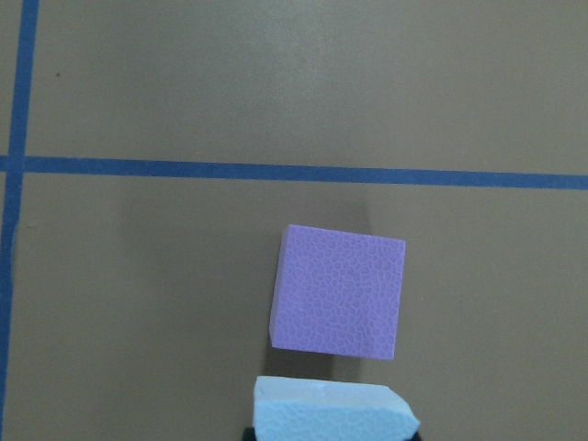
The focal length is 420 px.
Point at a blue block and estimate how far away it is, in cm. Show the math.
Position in the image: (295, 409)
Edges: (254, 408), (410, 408)
Apparent size = 410 - 254 = 156 px
Real size ≈ 6.0 cm
Depth = focal length × real size / apparent size = 420 × 6.0 / 156 = 16.2 cm
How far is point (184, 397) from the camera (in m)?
0.259
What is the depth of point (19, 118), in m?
0.262
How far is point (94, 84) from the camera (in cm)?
26.7
